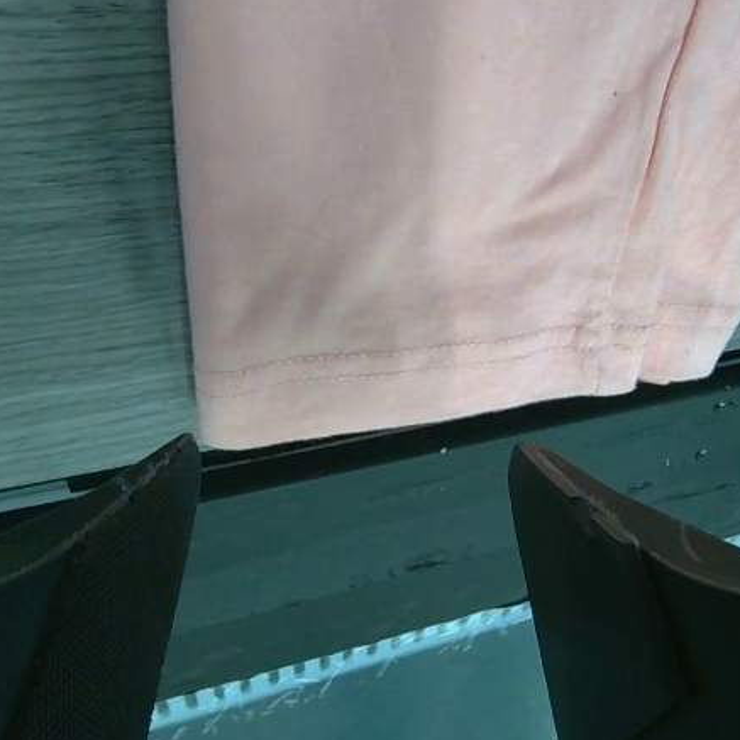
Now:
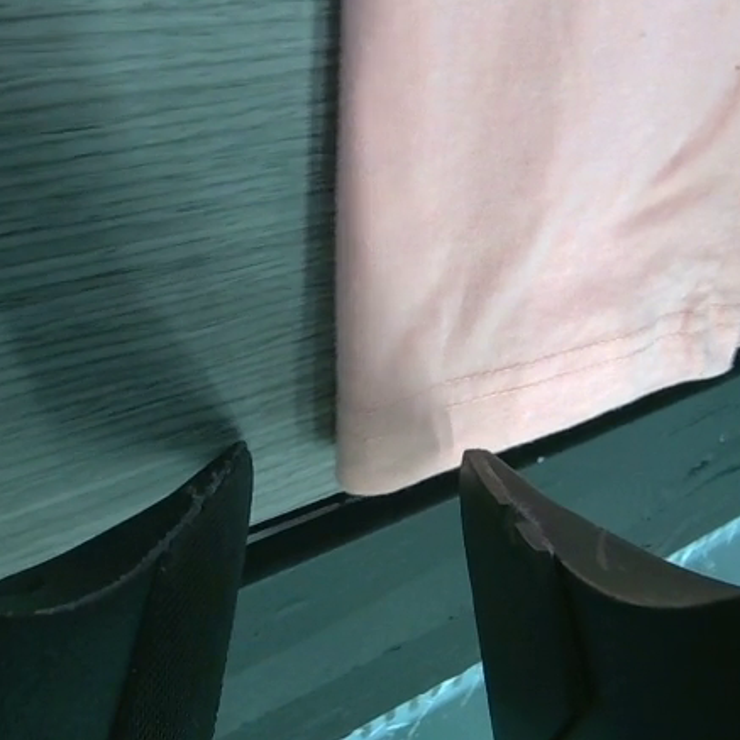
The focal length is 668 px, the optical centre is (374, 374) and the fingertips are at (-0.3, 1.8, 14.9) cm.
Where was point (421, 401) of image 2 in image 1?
[271, 372]
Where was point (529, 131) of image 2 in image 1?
[364, 138]
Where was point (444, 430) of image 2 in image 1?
[298, 402]
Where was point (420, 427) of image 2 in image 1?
[273, 396]
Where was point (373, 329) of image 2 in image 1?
[217, 302]
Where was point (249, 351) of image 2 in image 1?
[118, 308]
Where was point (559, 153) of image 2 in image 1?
[398, 161]
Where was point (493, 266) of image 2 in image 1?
[337, 258]
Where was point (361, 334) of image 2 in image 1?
[207, 305]
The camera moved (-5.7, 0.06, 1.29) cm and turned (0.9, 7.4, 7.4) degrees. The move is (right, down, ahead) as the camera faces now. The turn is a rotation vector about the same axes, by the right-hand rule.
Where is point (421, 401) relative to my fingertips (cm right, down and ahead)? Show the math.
Match in image 1: (271, 372)
Lens distortion: small
With the camera's turn undone = (271, 372) rotated by (-0.9, -7.4, -7.4) degrees = (182, 402)
Shift in x = 182 - 421 = -239 px
Pixels from centre = 182 - 374 = -192 px
Depth = (focal length * move right - pixels from centre * move ahead) / shift = (668 * (-5.7) - (-192) * 1.29) / (-239) = (-3807.6 - (-247.68)) / (-239) = -3559.92 / (-239) = 14.9 cm
Right of the camera = (x - centre x) * depth / focal length = (421 - 374) * 14.9 / 668 = 1.0 cm
Down from the camera = (y - centre y) * depth / focal length = (401 - 374) * 14.9 / 668 = 0.6 cm
Offset = (right, down, depth) - fingertips = (1.0, 0.6, 14.9) - (-0.3, 1.8, 14.9) = (1.3, -1.2, 0.0) cm
Between the fingers? maybe
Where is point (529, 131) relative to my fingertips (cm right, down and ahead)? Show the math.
Match in image 1: (364, 138)
Lens distortion: small
With the camera's turn undone = (364, 138) rotated by (-0.9, -7.4, -7.4) degrees = (248, 156)
Shift in x = 248 - 529 = -281 px
Pixels from centre = 248 - 374 = -126 px
Depth = (focal length * move right - pixels from centre * move ahead) / shift = (668 * (-5.7) - (-126) * 1.29) / (-281) = (-3807.6 - (-162.54)) / (-281) = -3645.06 / (-281) = 13.0 cm
Right of the camera = (x - centre x) * depth / focal length = (529 - 374) * 13.0 / 668 = 3.0 cm
Down from the camera = (y - centre y) * depth / focal length = (131 - 374) * 13.0 / 668 = -4.7 cm
Offset = (right, down, depth) - fingertips = (3.0, -4.7, 13.0) - (-0.3, 1.8, 14.9) = (3.3, -6.5, -1.9) cm
Between the fingers? no
